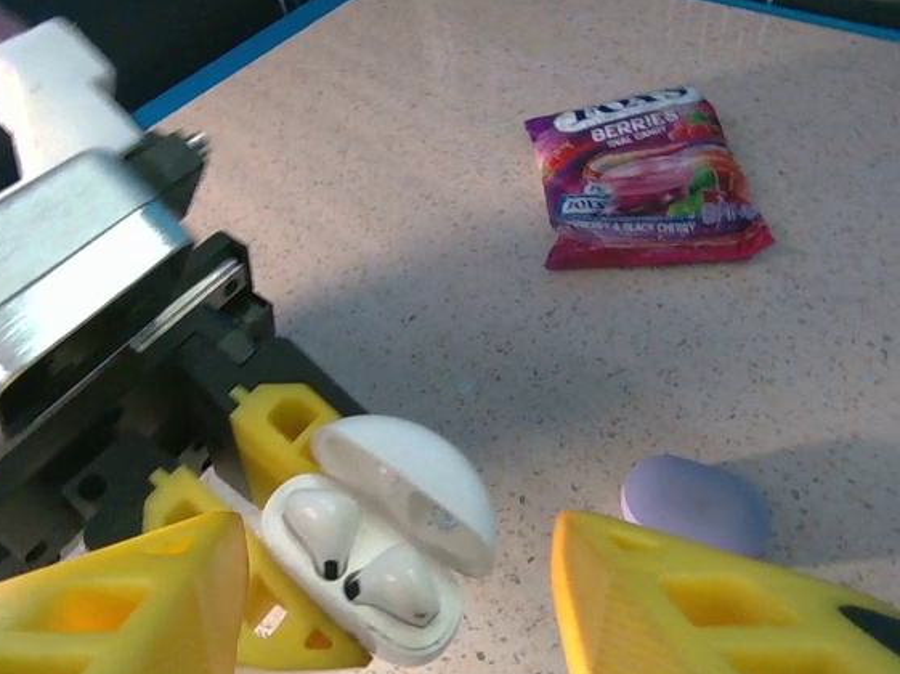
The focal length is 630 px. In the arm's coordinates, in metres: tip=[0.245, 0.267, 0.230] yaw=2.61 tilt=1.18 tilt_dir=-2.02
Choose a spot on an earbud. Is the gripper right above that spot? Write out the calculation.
Earbud: at (395, 584)
Where the gripper would land: (443, 623)
Gap right in the image ~ -0.008 m
Gap up in the image ~ 0.006 m
Image right, in the arm's axes = (cos(yaw), sin(yaw)) = (cos(2.61), sin(2.61)) = (-0.862, 0.507)
Image up, in the arm's axes = (-sin(yaw), cos(yaw)) = (-0.507, -0.862)
Move = gap right * image right + gap up * image up = -0.008 * (-0.862, 0.507) + 0.006 * (-0.507, -0.862) = (0.004, -0.009) m
New position = tip + move = (0.245, 0.267) + (0.004, -0.009) = (0.249, 0.258) m
Distance to move = sqrt(0.004**2 + (-0.009)**2) = 0.010 m
Lined up (within 0.02 m)? 0.010 < 0.02, so yes
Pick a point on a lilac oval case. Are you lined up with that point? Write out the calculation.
Lilac oval case: at (695, 501)
Where the gripper would land: (443, 623)
Gap right in the image ~ 0.093 m
Gap up in the image ~ 0.079 m
Image right, in the arm's axes = (cos(yaw), sin(yaw)) = (cos(2.61), sin(2.61)) = (-0.862, 0.507)
Image up, in the arm's axes = (-sin(yaw), cos(yaw)) = (-0.507, -0.862)
Move = gap right * image right + gap up * image up = 0.093 * (-0.862, 0.507) + 0.079 * (-0.507, -0.862) = (-0.120, -0.021) m
New position = tip + move = (0.245, 0.267) + (-0.120, -0.021) = (0.125, 0.246) m
Distance to move = sqrt((-0.120)**2 + (-0.021)**2) = 0.122 m
Lined up (within 0.02 m)? 0.122 >= 0.02, so no
